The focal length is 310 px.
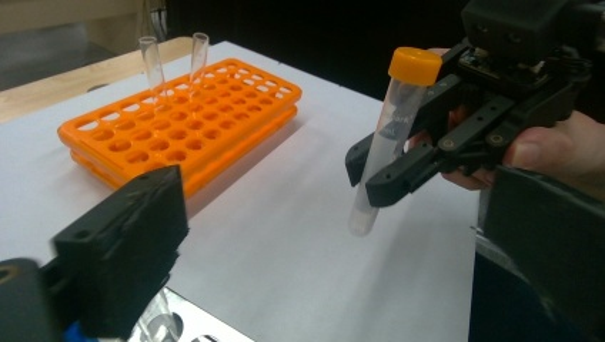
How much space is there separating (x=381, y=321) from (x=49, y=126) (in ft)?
1.303

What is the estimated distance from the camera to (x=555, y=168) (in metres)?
0.175

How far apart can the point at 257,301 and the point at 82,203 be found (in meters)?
0.183

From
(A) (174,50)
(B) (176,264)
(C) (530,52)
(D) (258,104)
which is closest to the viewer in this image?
(C) (530,52)

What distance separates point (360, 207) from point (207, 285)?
0.143m

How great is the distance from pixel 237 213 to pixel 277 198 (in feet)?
0.146

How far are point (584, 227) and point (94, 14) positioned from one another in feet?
6.402

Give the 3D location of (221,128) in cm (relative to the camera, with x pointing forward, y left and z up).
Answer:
(31.1, 8.1, 4.2)

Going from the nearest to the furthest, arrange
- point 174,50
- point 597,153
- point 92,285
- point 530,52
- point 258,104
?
point 92,285 → point 530,52 → point 597,153 → point 258,104 → point 174,50

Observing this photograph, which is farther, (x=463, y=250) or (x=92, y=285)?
(x=463, y=250)

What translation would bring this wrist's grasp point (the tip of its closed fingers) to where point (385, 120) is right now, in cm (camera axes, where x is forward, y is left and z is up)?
(3.9, -3.1, 2.7)

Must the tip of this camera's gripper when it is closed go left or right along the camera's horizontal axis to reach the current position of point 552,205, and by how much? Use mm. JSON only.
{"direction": "right", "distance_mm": 49}

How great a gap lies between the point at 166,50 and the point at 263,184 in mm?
398

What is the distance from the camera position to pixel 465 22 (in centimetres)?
16.8

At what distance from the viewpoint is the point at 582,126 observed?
7.53 inches

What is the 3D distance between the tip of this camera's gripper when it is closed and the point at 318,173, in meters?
0.250

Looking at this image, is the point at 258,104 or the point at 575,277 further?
the point at 258,104

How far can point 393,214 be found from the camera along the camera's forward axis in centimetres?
33.1

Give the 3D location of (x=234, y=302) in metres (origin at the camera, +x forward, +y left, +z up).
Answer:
(0.235, 0.051, -0.100)

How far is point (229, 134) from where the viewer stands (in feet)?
1.009

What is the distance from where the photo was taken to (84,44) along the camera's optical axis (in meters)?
1.903

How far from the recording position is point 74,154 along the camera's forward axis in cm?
28.9

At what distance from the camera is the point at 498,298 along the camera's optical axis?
272mm

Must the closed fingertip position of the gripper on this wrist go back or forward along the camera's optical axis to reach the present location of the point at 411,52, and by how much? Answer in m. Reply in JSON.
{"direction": "forward", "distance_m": 0.025}

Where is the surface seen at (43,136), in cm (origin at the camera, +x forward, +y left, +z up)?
(33.1, 27.9, 3.8)

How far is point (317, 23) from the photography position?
1.105m

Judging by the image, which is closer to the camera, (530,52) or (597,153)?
(530,52)
